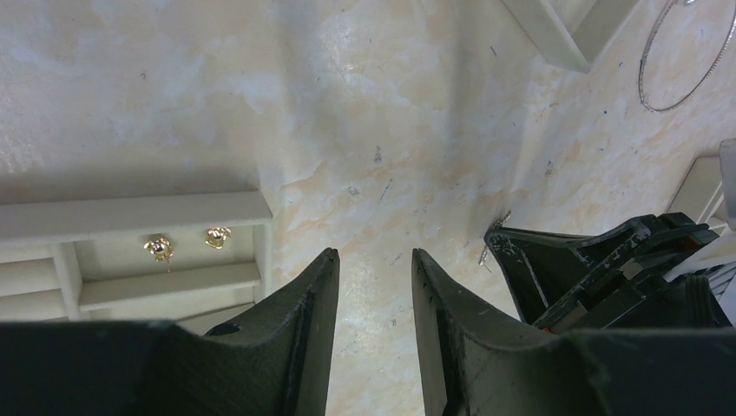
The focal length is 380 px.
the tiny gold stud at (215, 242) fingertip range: 3.5 inches
